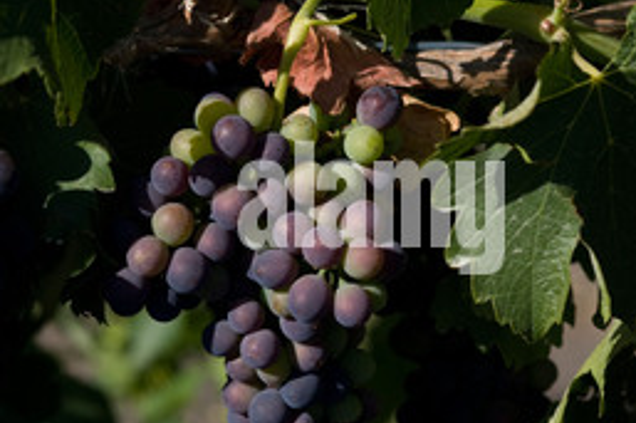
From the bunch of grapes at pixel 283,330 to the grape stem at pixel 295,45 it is 9.5 centimeters.
